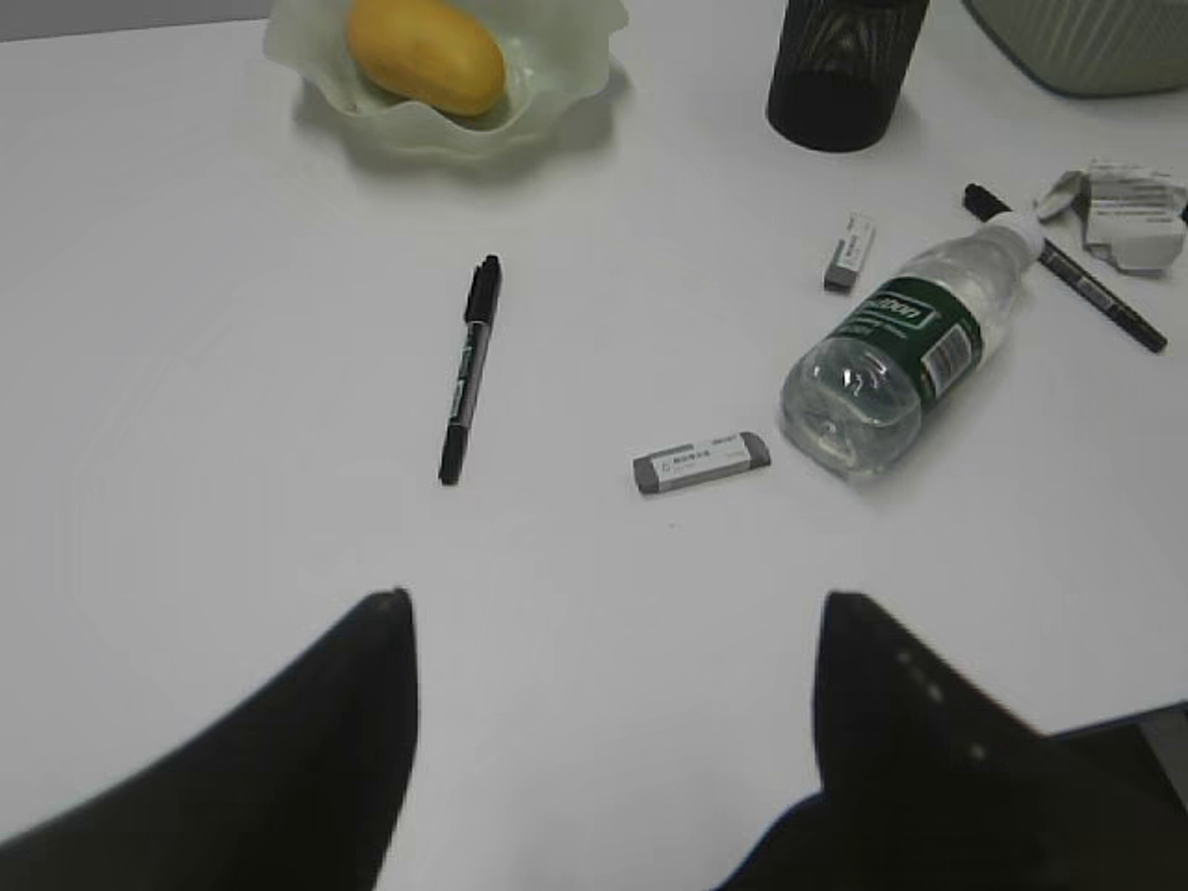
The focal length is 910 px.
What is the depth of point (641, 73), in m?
0.619
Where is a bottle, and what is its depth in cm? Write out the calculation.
Location: (901, 342)
Opposite edges: (875, 293), (962, 380)
Apparent size = sqrt((962 - 875)**2 + (380 - 293)**2) = 123 px
Physical size ~ 5.2 cm
Depth = focal length * physical size / apparent size = 910 * 5.2 / 123 = 38.5 cm
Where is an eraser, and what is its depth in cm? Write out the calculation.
Location: (700, 463)
Opposite edges: (636, 478), (765, 445)
Apparent size = sqrt((765 - 636)**2 + (478 - 445)**2) = 133 px
Physical size ~ 6.3 cm
Depth = focal length * physical size / apparent size = 910 * 6.3 / 133 = 43.1 cm
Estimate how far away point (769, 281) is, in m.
0.503
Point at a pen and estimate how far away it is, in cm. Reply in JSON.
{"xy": [468, 368], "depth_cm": 44.1}
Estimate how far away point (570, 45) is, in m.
0.569
